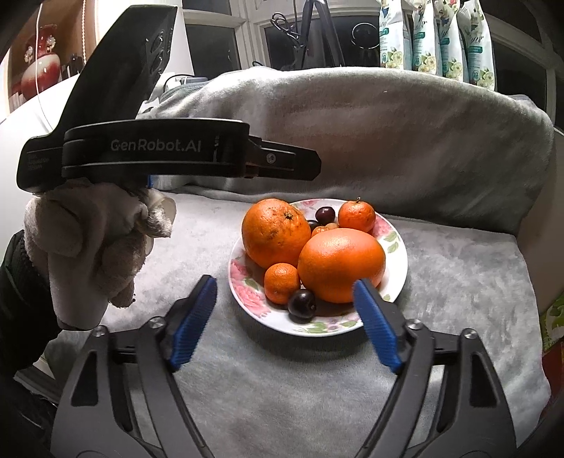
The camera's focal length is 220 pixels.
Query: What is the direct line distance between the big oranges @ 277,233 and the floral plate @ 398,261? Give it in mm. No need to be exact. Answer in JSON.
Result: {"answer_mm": 118}
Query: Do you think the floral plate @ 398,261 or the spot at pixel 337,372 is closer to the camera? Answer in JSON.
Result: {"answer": "spot at pixel 337,372"}
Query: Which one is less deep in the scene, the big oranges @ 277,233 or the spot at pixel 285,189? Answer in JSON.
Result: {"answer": "big oranges @ 277,233"}
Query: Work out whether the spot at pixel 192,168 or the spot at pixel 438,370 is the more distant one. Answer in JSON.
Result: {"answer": "spot at pixel 438,370"}
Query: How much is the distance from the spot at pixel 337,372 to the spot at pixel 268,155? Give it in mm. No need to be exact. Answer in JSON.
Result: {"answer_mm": 160}
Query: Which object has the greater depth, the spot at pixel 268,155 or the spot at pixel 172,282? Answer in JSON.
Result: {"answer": "spot at pixel 172,282"}
